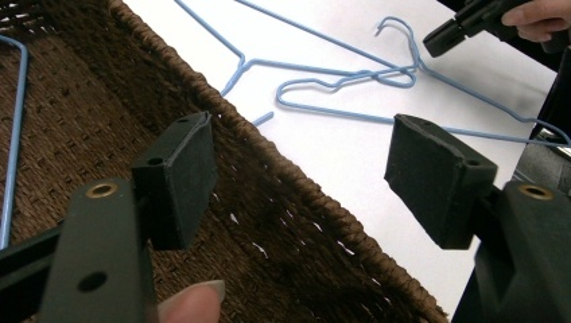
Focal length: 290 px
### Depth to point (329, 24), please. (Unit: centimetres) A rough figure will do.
40 centimetres.

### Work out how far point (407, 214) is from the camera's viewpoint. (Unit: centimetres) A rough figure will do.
27 centimetres.

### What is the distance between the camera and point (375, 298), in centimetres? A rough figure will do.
13 centimetres.

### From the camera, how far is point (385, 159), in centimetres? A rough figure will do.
30 centimetres.

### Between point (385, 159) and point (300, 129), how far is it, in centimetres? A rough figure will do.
9 centimetres.

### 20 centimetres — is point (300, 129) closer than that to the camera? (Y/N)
N.

